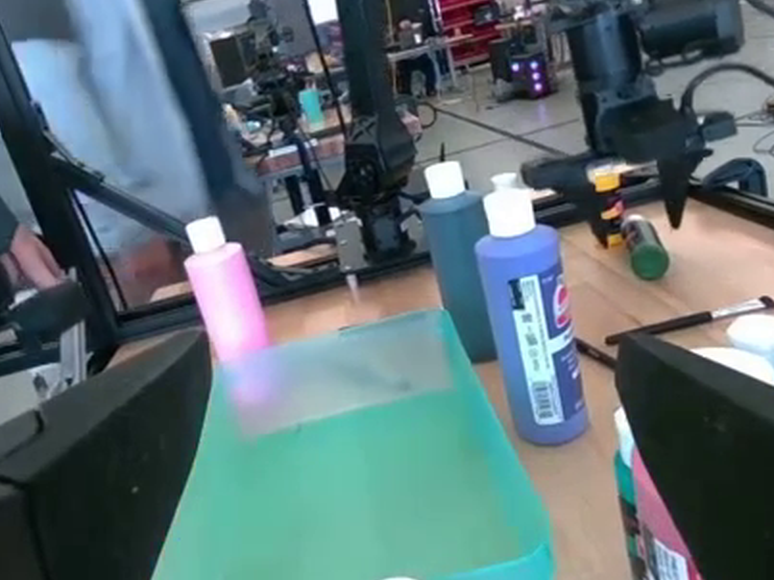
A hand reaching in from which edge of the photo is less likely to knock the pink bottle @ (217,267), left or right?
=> right
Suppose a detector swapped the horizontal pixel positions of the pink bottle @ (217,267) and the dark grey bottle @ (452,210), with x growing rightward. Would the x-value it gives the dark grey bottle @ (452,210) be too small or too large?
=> too small
